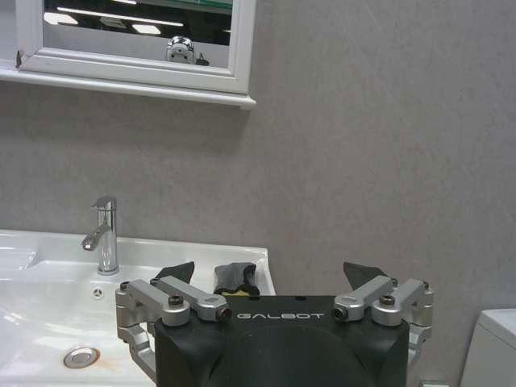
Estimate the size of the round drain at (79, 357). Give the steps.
Physical span ~ 6.7 cm
Edge pixels: (64, 357), (97, 357)
Span in the image = 97 - 64 = 33 px
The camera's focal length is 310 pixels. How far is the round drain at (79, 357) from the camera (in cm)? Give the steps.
Distance from the camera = focal length * physical span / span in the image = 310 * 6.7 / 33 = 62.9 cm
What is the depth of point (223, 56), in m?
0.69
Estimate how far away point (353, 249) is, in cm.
89.0
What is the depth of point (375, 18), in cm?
76.9
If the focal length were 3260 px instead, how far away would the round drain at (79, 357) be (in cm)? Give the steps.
Distance from the camera = focal length * physical span / span in the image = 3260 * 6.7 / 33 = 661.9 cm
